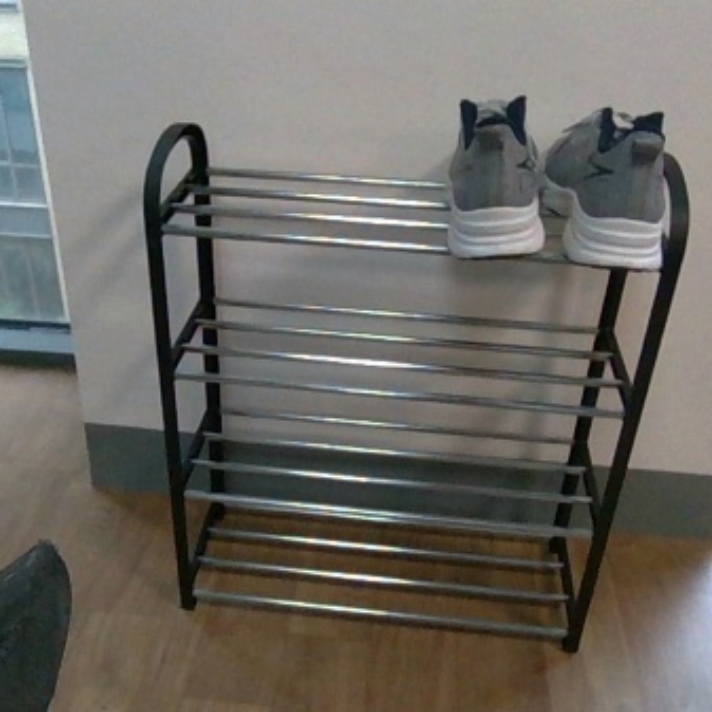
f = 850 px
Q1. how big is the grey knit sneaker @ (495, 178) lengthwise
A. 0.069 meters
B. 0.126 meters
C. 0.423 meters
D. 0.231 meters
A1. B.

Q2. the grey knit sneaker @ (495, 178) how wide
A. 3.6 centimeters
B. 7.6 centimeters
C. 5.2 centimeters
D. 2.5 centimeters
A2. B.

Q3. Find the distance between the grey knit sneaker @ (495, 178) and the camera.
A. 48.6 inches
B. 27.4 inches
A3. B.

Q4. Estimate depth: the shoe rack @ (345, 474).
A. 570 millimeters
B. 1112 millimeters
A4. B.

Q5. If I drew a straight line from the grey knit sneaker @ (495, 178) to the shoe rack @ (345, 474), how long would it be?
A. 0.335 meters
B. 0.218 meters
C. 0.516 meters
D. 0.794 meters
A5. C.

